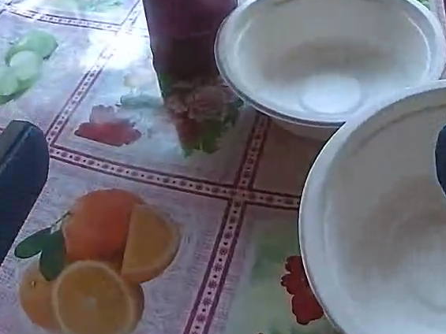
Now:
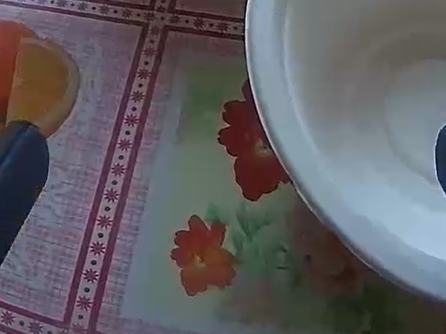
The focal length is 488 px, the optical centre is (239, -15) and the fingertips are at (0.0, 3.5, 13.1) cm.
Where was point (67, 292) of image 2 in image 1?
out of view
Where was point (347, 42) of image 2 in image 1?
[378, 217]
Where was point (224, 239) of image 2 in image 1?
out of view
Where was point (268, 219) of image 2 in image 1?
out of view
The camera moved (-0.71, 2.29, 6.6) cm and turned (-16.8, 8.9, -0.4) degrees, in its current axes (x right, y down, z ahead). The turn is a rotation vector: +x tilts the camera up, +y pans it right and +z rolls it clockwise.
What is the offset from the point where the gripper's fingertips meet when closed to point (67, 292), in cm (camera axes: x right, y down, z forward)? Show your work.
Same point in image 1: out of view, so can't triangulate
Estimated depth ≈ 11.8 cm
Right of the camera ≈ -5.1 cm
Down from the camera ≈ 9.2 cm
From the fingertips = (right, down, depth) - fingertips = (-5.1, 9.2, 11.8) - (0.0, 3.5, 13.1) = (-5.1, 5.7, -1.3) cm
Between the fingers? no
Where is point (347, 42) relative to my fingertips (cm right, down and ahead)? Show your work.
Same point in image 1: (378, 217)
Lens distortion: too large to triangulate
Estimated depth ≈ 16.5 cm
Right of the camera = (x - centre x) * depth / focal length = (347 - 239) * 16.5 / 488 = 3.7 cm
Down from the camera = (y - centre y) * depth / focal length = (42 - (-15)) * 16.5 / 488 = 1.9 cm
From the fingertips = (right, down, depth) - fingertips = (3.7, 1.9, 16.5) - (0.0, 3.5, 13.1) = (3.7, -1.6, 3.4) cm
Between the fingers? no
